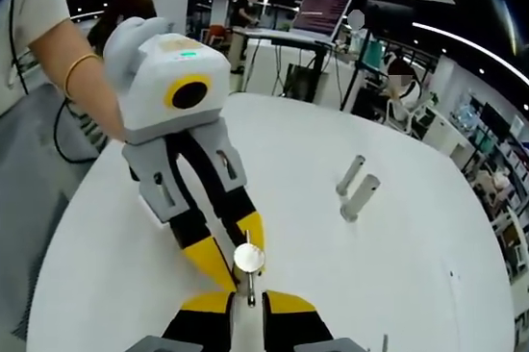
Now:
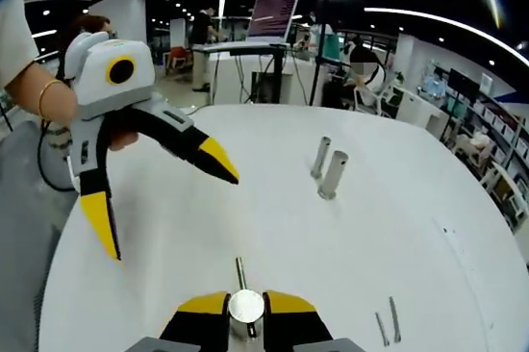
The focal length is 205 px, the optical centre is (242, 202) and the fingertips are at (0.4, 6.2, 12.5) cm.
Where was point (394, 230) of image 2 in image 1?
[405, 265]
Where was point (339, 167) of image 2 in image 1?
[368, 191]
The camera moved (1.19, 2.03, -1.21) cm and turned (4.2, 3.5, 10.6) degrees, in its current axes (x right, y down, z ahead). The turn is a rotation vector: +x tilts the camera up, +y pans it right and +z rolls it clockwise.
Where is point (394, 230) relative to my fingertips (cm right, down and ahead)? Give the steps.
Same point in image 1: (405, 265)
Lens distortion: too large to triangulate
Depth by eye ≈ 21.8 cm
Right of the camera ≈ 20.6 cm
Down from the camera ≈ 3.7 cm
From the fingertips = (right, down, depth) − fingertips = (20.6, 3.7, 21.8) − (0.4, 6.2, 12.5) = (20.2, -2.5, 9.3) cm
Would the fingertips close on that exact spot? no
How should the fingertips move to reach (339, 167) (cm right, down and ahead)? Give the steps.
Same point in image 1: (368, 191)
Lens distortion: large, but it has little effect on this depth
Without the rotation = (368, 191) rotated by (-4.2, -3.5, -10.6) degrees = (348, 185)
Parallax in y = 185 − 167 = 18 px
Pixels from centre = 185 − 202 = -17 px
Depth = (focal length × move down − pixels from centre × move ahead) / parallax = (205 × 2.03 − (-17) × (-1.21)) / 18 = (416.15 − 20.57) / 18 = 395.58 / 18 = 22.0 cm
Right of the camera ≈ 11.5 cm
Down from the camera ≈ -4.2 cm
From the fingertips = (right, down, depth) − fingertips = (11.5, -4.2, 22.0) − (0.4, 6.2, 12.5) = (11.1, -10.4, 9.5) cm
Would the fingertips close on that exact spot? no
